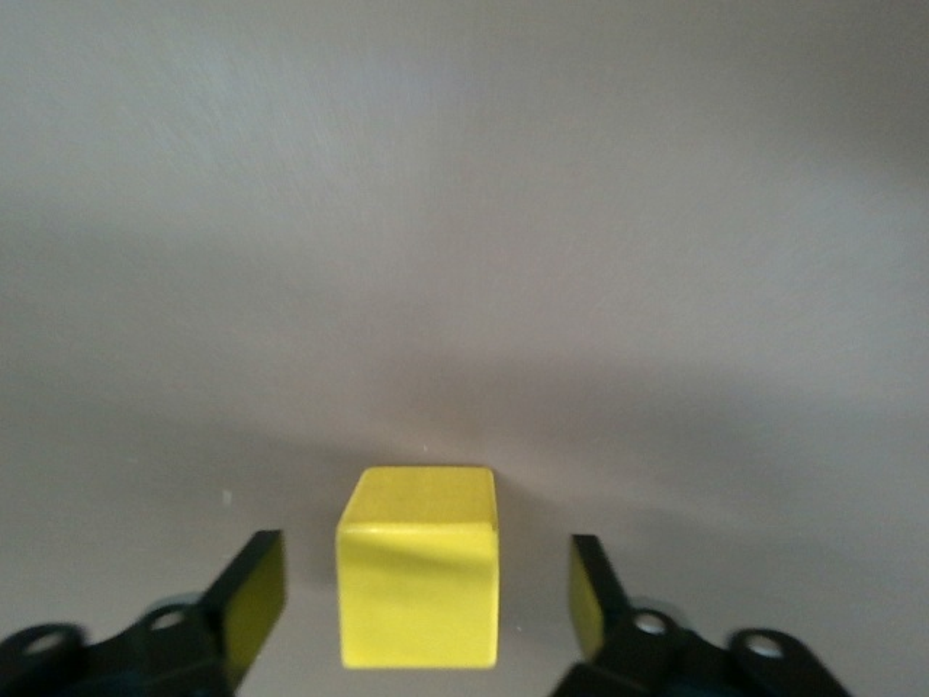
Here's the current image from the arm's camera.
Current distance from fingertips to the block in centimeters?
0.7 centimeters

